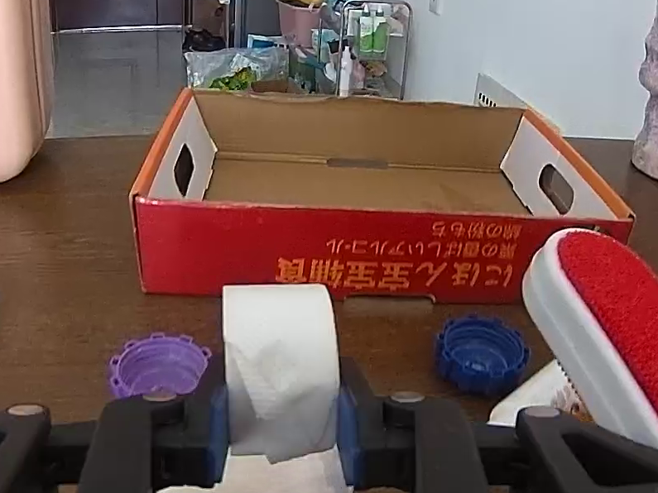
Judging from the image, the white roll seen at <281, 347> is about four centimetres long.
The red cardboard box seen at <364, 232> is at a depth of thirty-seven centimetres.
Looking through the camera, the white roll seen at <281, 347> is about thirteen centimetres away.
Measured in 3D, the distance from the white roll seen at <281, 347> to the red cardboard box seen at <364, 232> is twenty-four centimetres.
